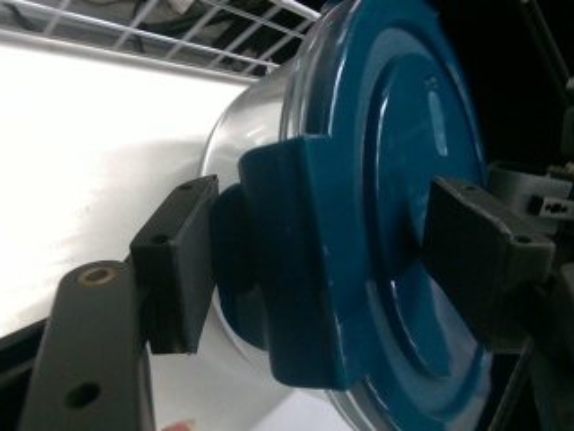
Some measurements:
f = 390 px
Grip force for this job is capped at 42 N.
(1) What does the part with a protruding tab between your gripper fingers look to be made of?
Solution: Glossy plastic
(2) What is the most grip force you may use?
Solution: 42 N
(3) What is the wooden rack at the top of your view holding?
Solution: The rack is white wire, not wooden.
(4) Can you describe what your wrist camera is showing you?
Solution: A clear round container with a glossy blue lid is between two dark gripper fingers. A bright white surface is on the left, and a white wire rack runs along the top. The area at the upper right is very dark.
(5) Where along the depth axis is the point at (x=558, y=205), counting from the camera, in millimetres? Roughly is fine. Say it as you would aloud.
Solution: one hundred sixty-two millimetres
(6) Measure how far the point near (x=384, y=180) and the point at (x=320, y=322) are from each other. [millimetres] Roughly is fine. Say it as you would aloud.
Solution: thirty-nine millimetres
